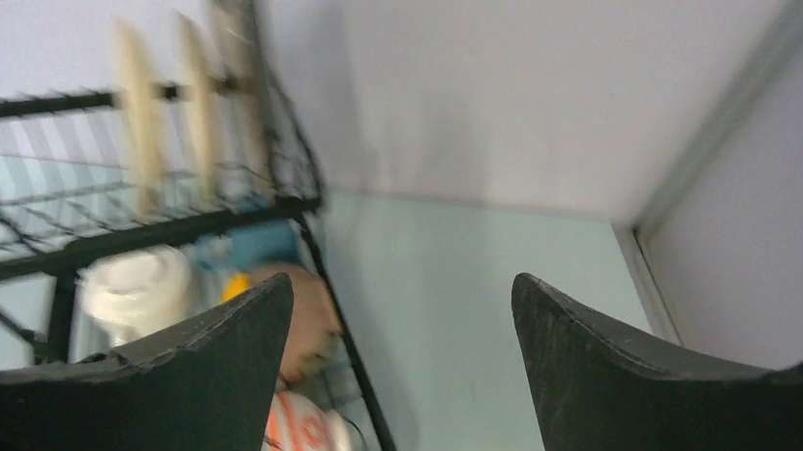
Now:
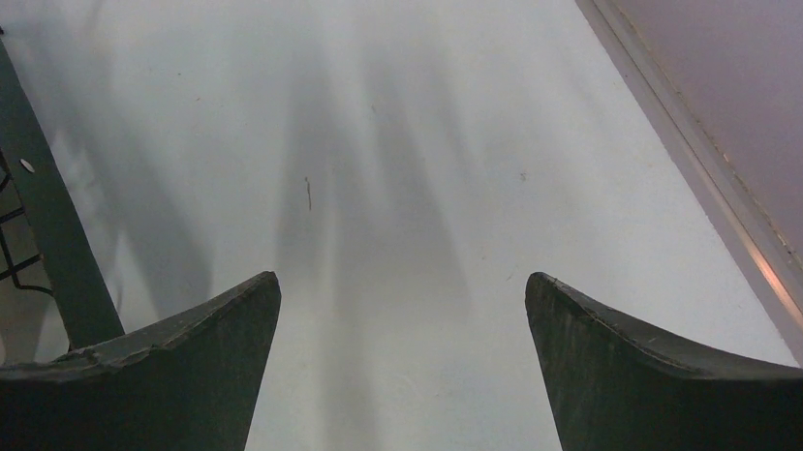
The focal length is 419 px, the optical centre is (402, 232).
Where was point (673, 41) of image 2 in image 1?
[704, 330]
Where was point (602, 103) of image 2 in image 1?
hidden
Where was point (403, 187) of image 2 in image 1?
[529, 398]
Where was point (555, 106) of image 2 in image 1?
hidden
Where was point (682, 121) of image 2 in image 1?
hidden
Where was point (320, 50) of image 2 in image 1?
[483, 290]
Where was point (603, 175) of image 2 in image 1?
hidden
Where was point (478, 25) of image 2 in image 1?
[579, 292]
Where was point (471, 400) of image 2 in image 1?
out of view
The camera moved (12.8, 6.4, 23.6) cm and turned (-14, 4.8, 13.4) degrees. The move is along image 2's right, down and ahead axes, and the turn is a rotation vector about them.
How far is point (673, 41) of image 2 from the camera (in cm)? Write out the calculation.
Same point in image 1: (704, 330)
Lens distortion: small
With the camera's turn undone = (704, 330) rotated by (14, -4.8, -13.4) degrees = (654, 161)
Disparity in y = 161 - 41 = 120 px
Pixels from centre = 161 - 232 = -71 px
Depth = (focal length * move down - pixels from centre * move ahead) / disparity = (419 * 6.4 - (-71) * 23.6) / 120 = (2681.6 - (-1675.6)) / 120 = 4357.2 / 120 = 36.3 cm
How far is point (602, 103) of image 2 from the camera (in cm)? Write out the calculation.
Same point in image 1: hidden, so can't triangulate
Depth by eye ≈ 30.9 cm
